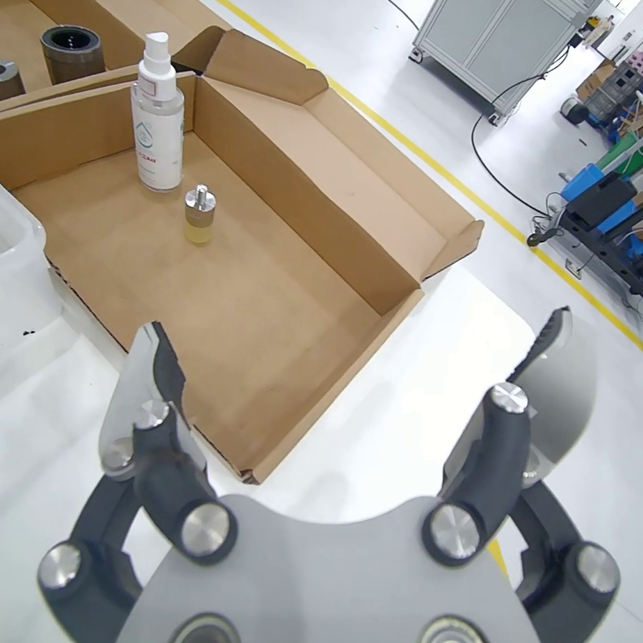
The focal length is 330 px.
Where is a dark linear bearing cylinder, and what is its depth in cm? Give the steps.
Position in the image: (74, 51)
Opposite edges: (44, 58), (101, 43)
Apparent size = √((101 − 44)² + (58 − 43)²) = 59 px
Real size ≈ 5.2 cm
Depth = focal length × real size / apparent size = 330 × 5.2 / 59 = 29.1 cm
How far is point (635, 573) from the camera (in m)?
1.027
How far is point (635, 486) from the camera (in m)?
1.217
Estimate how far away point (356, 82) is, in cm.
197.0
